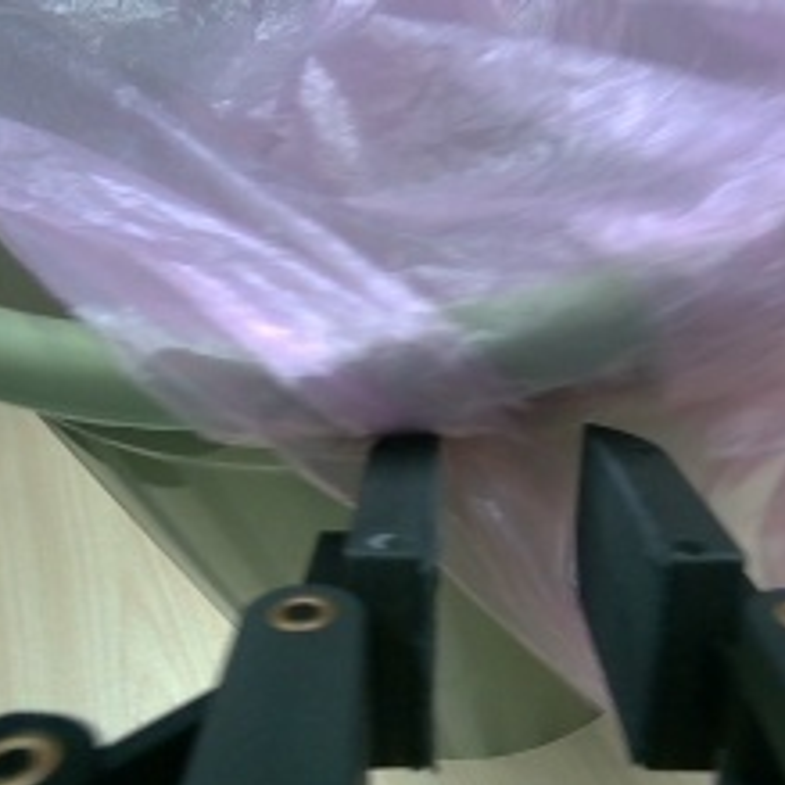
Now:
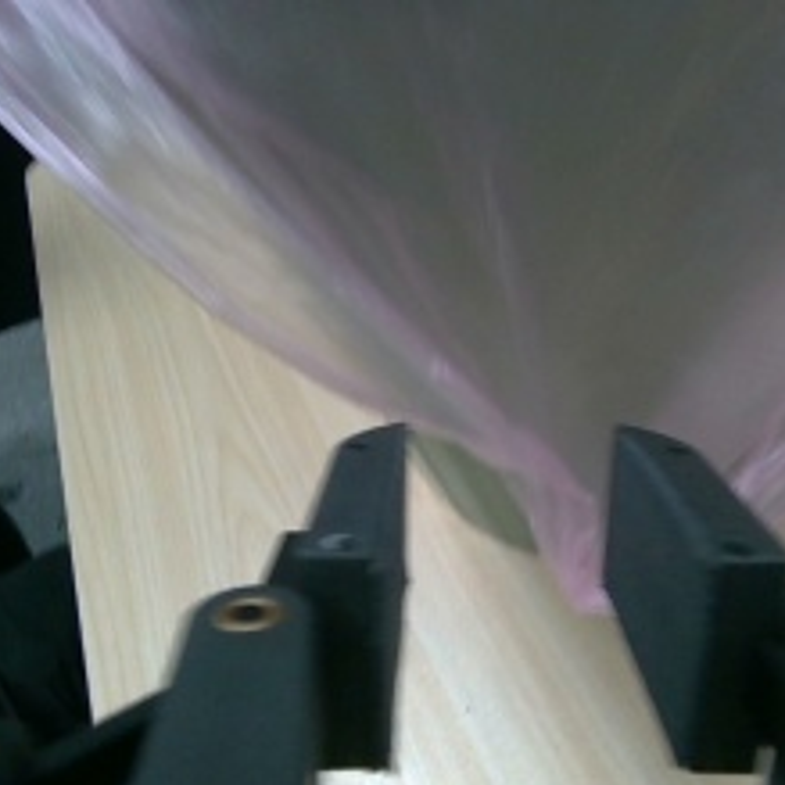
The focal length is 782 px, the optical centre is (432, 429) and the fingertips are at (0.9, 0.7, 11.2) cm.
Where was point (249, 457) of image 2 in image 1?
[154, 612]
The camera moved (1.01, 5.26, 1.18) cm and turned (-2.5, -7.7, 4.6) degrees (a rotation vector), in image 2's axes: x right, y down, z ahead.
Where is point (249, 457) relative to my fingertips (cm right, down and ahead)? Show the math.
Match in image 1: (154, 612)
Lens distortion: small
With the camera's turn undone = (154, 612) rotated by (2.5, 7.7, -4.6) degrees = (283, 587)
Shift in y = 587 - 457 = 130 px
Pixels from centre = 587 - 429 = 158 px
Depth = (focal length · move down - pixels from centre · move ahead) / shift = (782 · 5.26 - 158 · 1.18) / 130 = (4113.32 - 186.44) / 130 = 3926.88 / 130 = 30.2 cm
Right of the camera = (x - centre x) · depth / focal length = (249 - 432) · 30.2 / 782 = -7.1 cm
Down from the camera = (y - centre y) · depth / focal length = (457 - 429) · 30.2 / 782 = 1.1 cm
From the fingertips = (right, down, depth) - fingertips = (-7.1, 1.1, 30.2) - (0.9, 0.7, 11.2) = (-8.0, 0.4, 19.0) cm
Between the fingers? no
